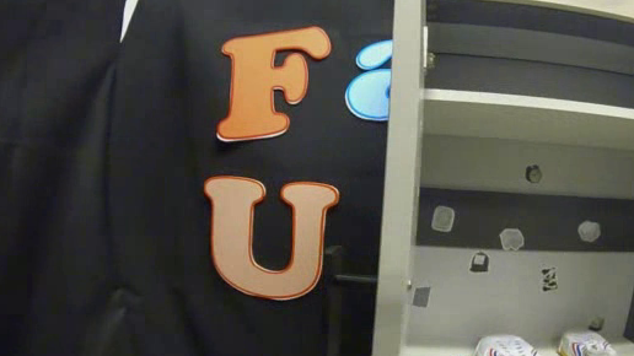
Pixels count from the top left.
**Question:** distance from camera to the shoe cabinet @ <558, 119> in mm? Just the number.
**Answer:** 480

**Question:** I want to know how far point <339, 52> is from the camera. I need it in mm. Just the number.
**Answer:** 886

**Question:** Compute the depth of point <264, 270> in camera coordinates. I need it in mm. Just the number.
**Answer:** 904

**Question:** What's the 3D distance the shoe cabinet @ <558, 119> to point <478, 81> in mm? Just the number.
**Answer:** 252

